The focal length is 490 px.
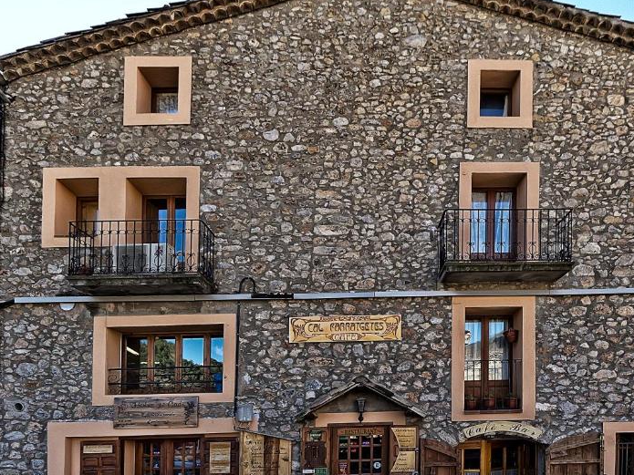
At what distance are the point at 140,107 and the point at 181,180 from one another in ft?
5.58

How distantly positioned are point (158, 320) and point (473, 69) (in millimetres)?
7755

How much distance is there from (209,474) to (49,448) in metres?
2.93

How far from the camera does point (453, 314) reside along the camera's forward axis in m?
8.95

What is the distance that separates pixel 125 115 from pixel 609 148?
9.39 meters

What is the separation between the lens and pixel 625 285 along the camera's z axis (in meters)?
8.82

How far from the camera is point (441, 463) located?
8.54m

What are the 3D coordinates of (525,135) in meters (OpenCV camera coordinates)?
(4.08, -1.98, 9.36)

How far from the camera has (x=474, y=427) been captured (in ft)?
28.3

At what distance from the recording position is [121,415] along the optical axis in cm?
905

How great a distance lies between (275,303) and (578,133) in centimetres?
671

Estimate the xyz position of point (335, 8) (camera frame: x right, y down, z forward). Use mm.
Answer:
(385, -4497, 9914)

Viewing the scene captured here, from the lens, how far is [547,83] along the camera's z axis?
9.49 m

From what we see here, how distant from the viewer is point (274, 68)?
983 cm

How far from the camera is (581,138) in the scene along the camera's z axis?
9.26 metres

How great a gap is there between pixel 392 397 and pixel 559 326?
11.3 ft

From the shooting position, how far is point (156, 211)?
10.4m

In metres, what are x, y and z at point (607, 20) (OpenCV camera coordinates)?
(5.61, -4.17, 9.32)
